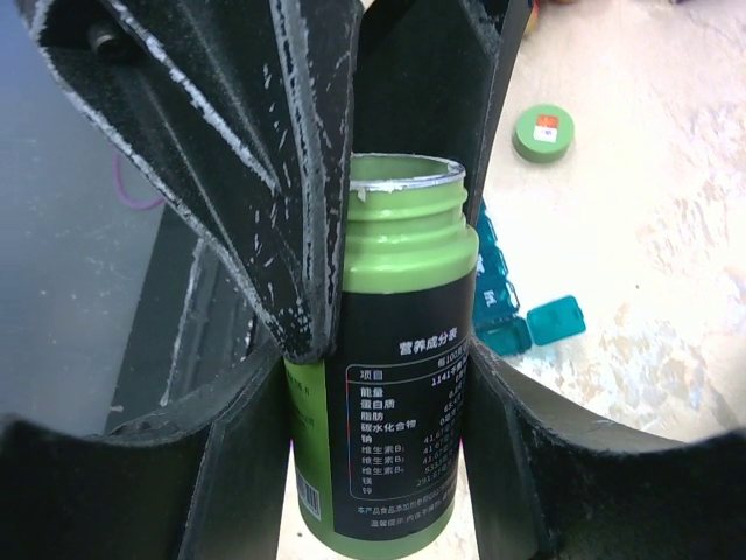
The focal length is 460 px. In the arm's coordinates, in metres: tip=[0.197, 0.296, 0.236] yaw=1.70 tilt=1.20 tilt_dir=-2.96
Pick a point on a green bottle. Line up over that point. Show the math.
Green bottle: at (377, 419)
Where the gripper would land: (377, 342)
Gap right in the picture ≈ 0.005 m
Gap up in the picture ≈ -0.026 m
Picture right, in the arm's axes = (cos(yaw), sin(yaw)) = (cos(1.70), sin(1.70)) = (-0.129, 0.992)
Picture up, in the arm's axes = (-sin(yaw), cos(yaw)) = (-0.992, -0.129)
Move = gap right × picture right + gap up × picture up = 0.005 × (-0.129, 0.992) + (-0.026) × (-0.992, -0.129) = (0.025, 0.008) m
New position = tip + move = (0.197, 0.296) + (0.025, 0.008) = (0.222, 0.304) m
Length of the move = √(0.025² + 0.008²) = 0.026 m
Lined up already (within 0.02 m)? 0.026 ≥ 0.02, so no
